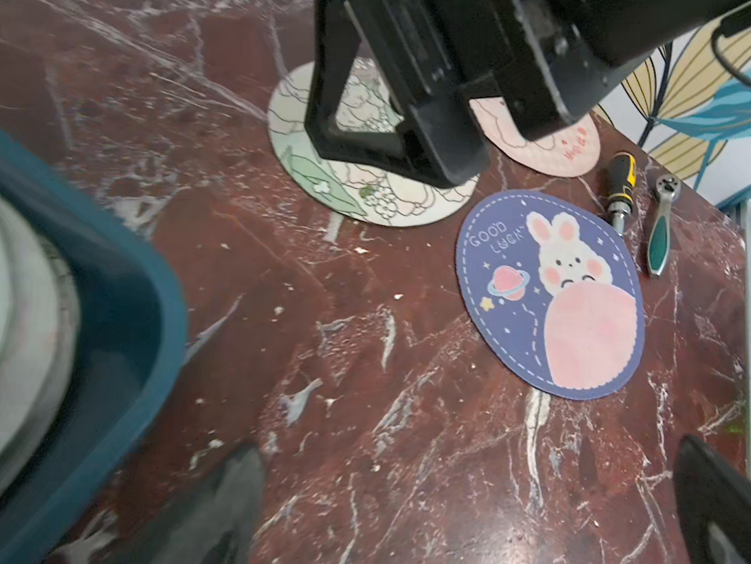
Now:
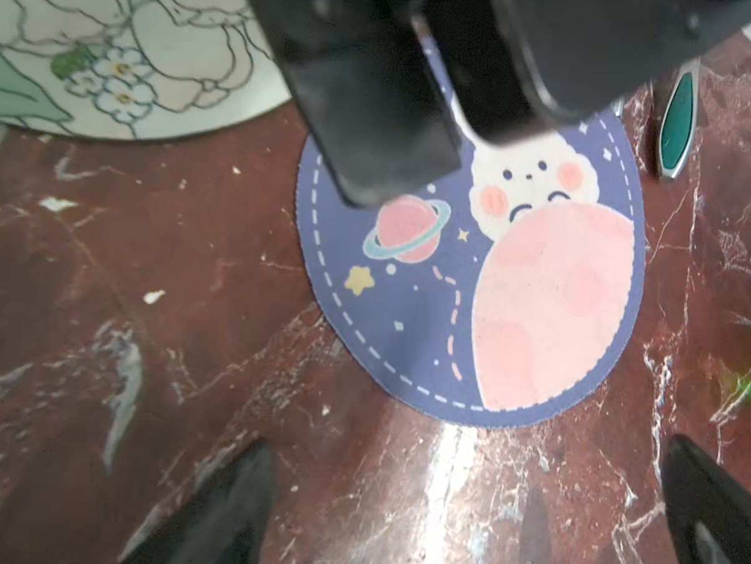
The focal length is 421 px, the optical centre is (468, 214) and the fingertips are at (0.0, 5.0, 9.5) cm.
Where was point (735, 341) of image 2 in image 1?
[711, 385]
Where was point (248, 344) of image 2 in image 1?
[437, 325]
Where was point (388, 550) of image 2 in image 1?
[508, 446]
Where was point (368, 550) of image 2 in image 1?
[498, 443]
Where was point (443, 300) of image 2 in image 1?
[529, 322]
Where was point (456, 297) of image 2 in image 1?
[535, 322]
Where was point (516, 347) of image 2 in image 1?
[570, 355]
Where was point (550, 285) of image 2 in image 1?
[586, 326]
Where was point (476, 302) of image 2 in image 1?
[546, 326]
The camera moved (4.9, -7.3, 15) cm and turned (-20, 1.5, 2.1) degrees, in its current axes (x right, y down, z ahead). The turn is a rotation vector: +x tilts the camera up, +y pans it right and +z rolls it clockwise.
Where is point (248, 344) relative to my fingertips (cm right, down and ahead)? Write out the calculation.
Same point in image 1: (437, 325)
Lens distortion: small
Corrected for the turn = (437, 325) rotated by (20, -1.5, -2.1) degrees = (428, 177)
Shift in x = 428 - 248 = 180 px
Pixels from centre = 428 - 468 = -40 px
Depth = (focal length * move right - pixels from centre * move ahead) / shift = (421 * 4.9 - (-40) * 15) / 180 = (2062.9 - (-600)) / 180 = 2662.9 / 180 = 14.8 cm
Right of the camera: about -7.7 cm
Down from the camera: about 4.3 cm
Offset = (right, down, depth) - fingertips = (-7.7, 4.3, 14.8) - (0.0, 5.0, 9.5) = (-7.7, -0.7, 5.3) cm
Between the fingers? no
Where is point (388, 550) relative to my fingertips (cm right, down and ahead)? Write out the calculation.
Same point in image 1: (508, 446)
Lens distortion: small
Corrected for the turn = (508, 446) rotated by (20, -1.5, -2.1) degrees = (498, 278)
Shift in y = 278 - 550 = -272 px
Pixels from centre = 278 - 214 = 64 px
Depth = (focal length * move down - pixels from centre * move ahead) / shift = (421 * (-7.3) - 64 * 15) / (-272) = (-3073.3 - 960) / (-272) = -4033.3 / (-272) = 14.8 cm
Right of the camera: about -2.8 cm
Down from the camera: about 11.1 cm
Offset = (right, down, depth) - fingertips = (-2.8, 11.1, 14.8) - (0.0, 5.0, 9.5) = (-2.8, 6.1, 5.3) cm
Between the fingers? no
